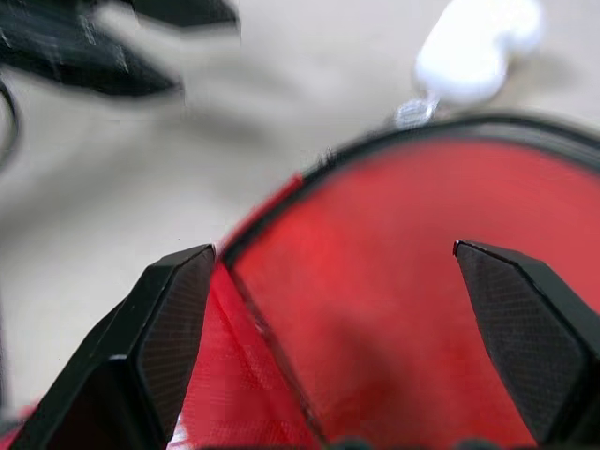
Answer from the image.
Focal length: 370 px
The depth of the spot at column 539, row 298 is 7 cm.
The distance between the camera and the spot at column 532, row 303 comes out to 7 cm.
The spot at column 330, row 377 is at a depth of 15 cm.
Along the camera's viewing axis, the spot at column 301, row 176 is 21 cm out.
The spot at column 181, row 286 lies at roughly 8 cm from the camera.
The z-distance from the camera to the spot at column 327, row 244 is 19 cm.
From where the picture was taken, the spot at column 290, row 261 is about 19 cm away.
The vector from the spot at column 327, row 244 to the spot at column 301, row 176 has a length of 4 cm.
